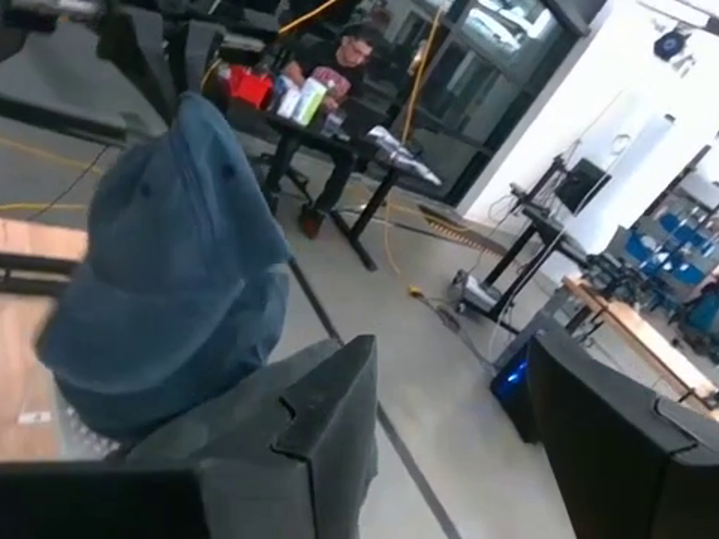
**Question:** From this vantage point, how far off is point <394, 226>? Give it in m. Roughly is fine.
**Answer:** 4.5 meters

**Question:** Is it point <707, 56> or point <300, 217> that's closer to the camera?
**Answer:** Point <300, 217>

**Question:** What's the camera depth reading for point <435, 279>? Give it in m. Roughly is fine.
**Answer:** 4.1 meters

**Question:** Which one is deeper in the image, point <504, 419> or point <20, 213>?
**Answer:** Point <504, 419>

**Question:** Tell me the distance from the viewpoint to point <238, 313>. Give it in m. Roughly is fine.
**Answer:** 0.5 meters

